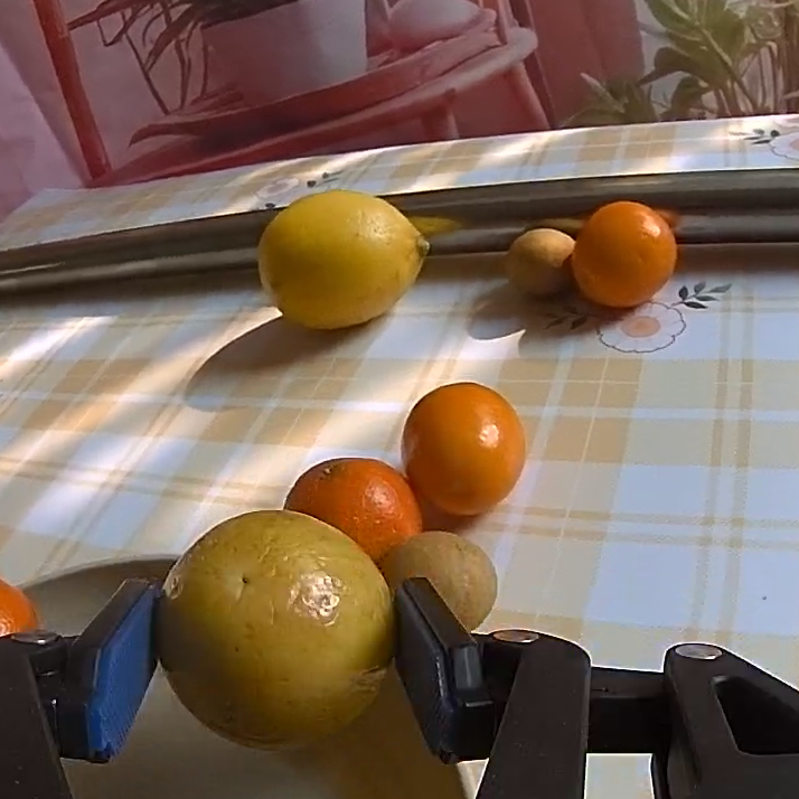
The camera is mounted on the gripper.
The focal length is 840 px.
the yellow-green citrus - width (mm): 35
